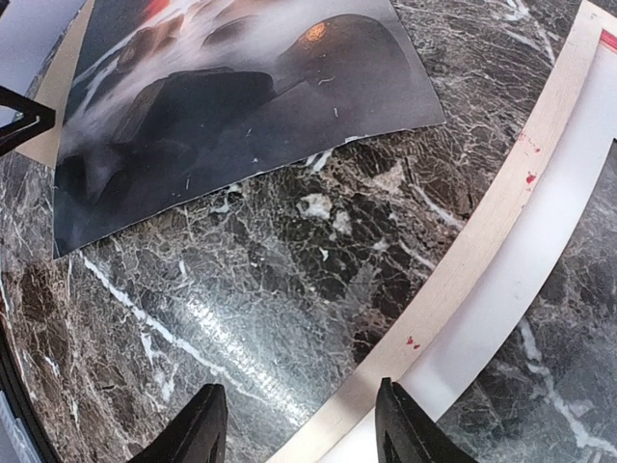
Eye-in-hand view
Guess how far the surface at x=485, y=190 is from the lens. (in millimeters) 125
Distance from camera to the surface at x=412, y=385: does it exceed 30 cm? no
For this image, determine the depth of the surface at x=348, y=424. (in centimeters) 12.6
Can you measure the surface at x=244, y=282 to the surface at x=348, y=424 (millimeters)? 83
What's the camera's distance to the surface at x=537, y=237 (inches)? 4.4
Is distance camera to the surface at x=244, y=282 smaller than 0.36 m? yes
